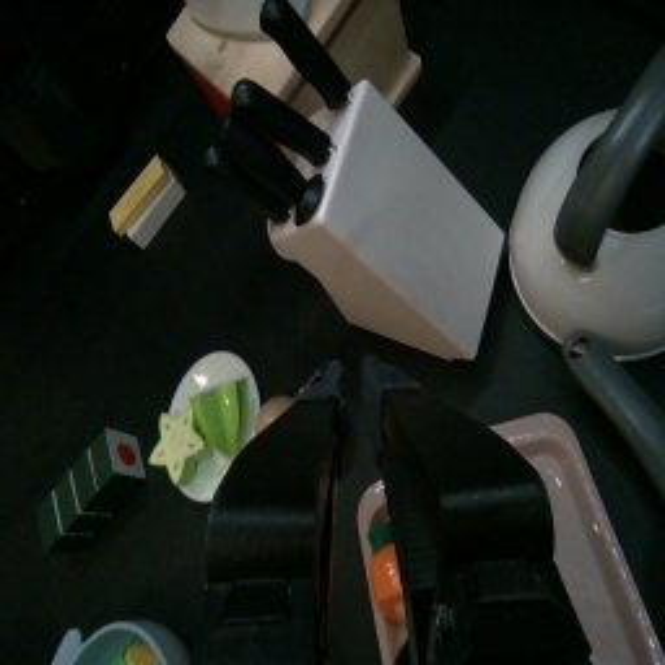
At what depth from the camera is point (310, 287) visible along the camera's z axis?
0.35 m
